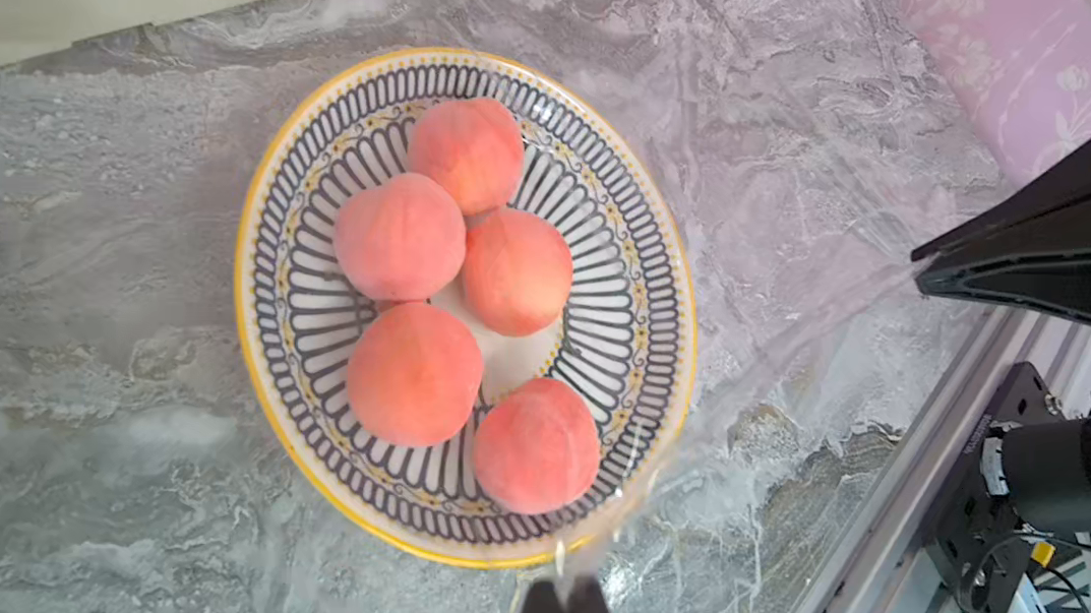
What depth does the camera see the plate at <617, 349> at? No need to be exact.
Around 34 cm
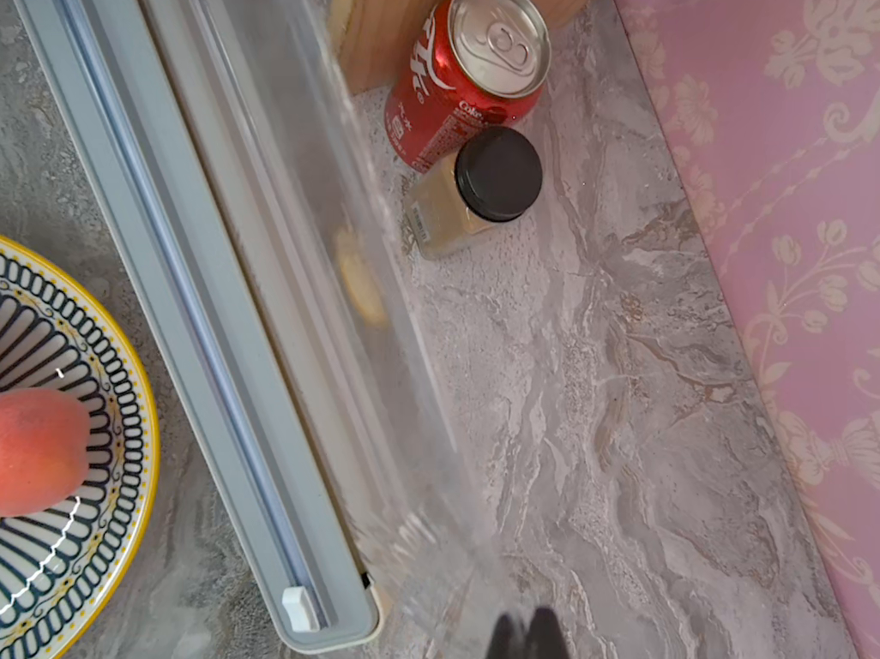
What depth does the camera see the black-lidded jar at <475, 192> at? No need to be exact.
Around 28 cm
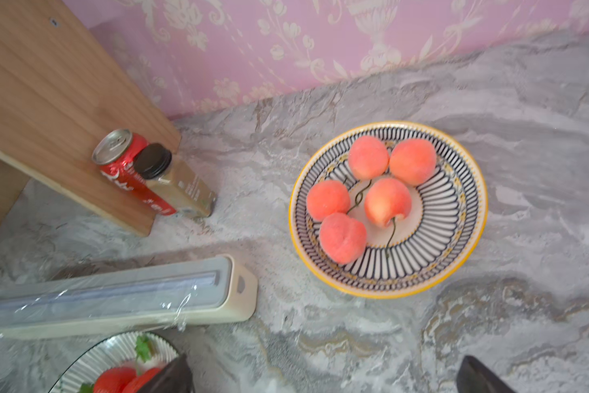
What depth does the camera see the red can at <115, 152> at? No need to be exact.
Around 33 cm
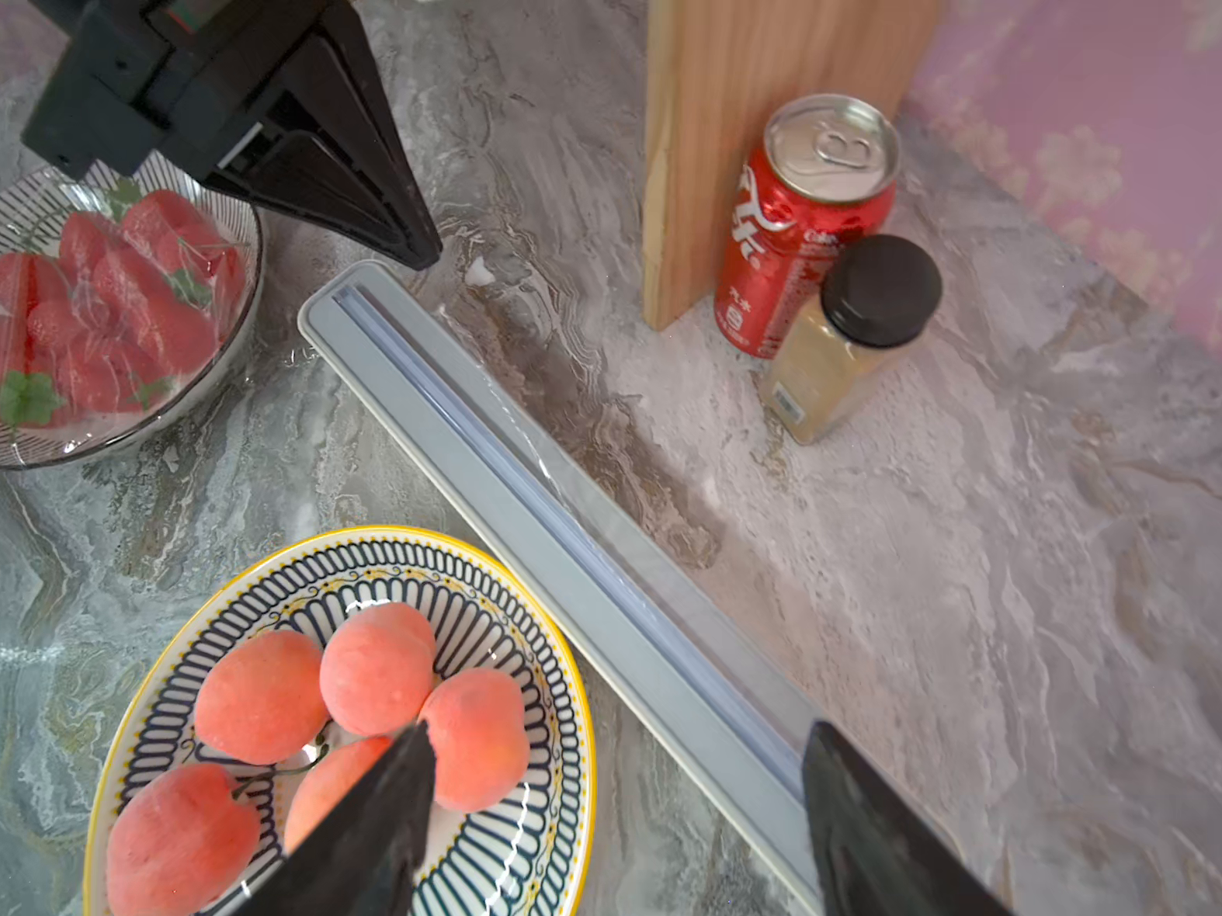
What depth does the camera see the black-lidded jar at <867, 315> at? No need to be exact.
Around 20 cm
